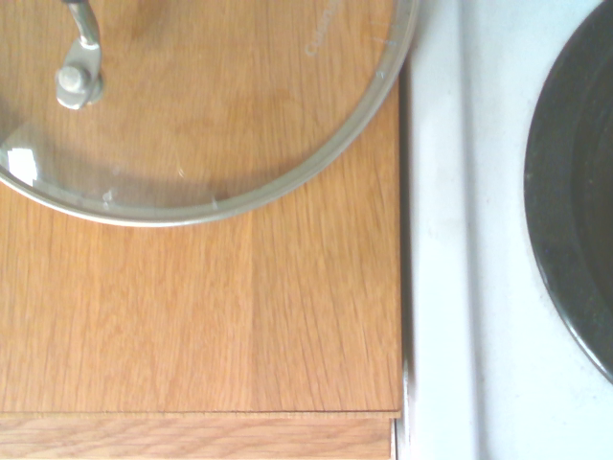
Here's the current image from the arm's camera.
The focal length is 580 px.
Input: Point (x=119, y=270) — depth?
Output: 21 cm
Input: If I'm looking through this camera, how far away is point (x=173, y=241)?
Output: 21 cm
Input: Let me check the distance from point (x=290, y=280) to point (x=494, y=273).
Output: 7 cm
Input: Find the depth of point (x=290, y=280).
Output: 21 cm
